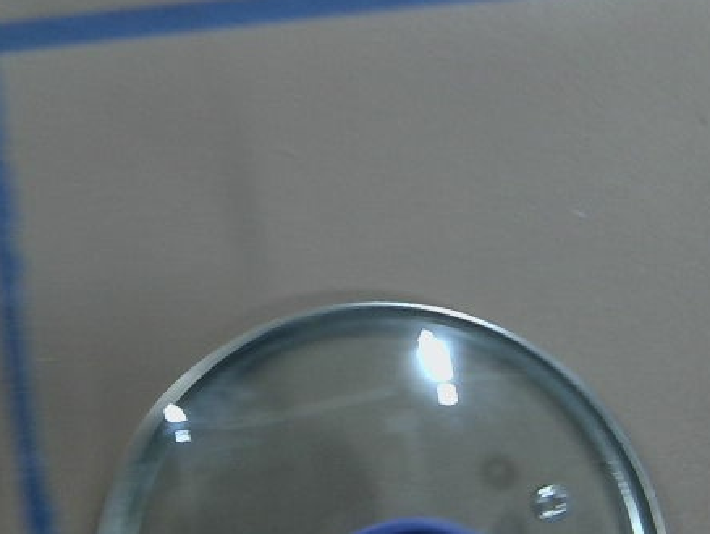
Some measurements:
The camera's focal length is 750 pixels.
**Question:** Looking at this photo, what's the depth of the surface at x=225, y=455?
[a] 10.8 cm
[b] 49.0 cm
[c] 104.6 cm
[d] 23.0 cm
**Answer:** d

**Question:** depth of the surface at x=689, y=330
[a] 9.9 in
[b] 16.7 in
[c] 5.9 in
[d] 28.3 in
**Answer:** a

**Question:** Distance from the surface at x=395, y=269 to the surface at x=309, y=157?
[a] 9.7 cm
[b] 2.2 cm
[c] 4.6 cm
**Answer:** c

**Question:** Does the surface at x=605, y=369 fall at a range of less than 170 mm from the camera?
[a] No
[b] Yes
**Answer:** a

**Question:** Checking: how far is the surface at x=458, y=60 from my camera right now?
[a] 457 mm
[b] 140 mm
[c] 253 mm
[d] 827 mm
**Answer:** c

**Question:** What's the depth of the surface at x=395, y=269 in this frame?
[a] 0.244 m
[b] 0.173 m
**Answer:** a

